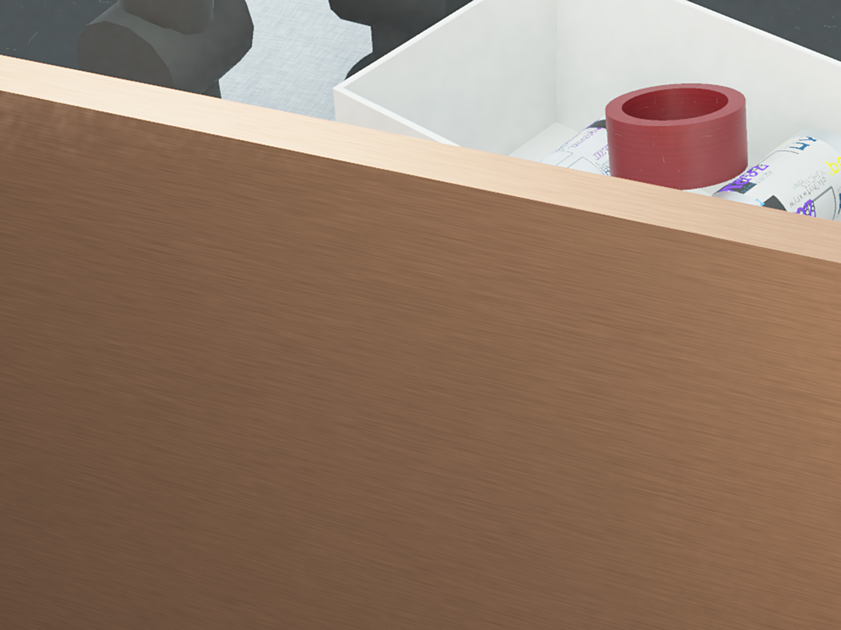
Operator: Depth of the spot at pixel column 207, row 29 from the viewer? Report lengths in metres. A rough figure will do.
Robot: 1.3 metres.
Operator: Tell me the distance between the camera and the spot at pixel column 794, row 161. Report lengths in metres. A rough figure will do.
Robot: 1.2 metres.
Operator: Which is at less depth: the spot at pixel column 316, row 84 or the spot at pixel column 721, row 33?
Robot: The spot at pixel column 721, row 33.
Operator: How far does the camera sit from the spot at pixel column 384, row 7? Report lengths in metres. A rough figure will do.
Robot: 1.4 metres.
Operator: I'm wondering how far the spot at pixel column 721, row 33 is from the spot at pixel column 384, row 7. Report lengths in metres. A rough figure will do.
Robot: 0.3 metres.
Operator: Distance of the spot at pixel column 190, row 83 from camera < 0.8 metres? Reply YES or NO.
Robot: NO.
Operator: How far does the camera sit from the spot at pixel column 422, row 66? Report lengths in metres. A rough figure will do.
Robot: 1.3 metres.
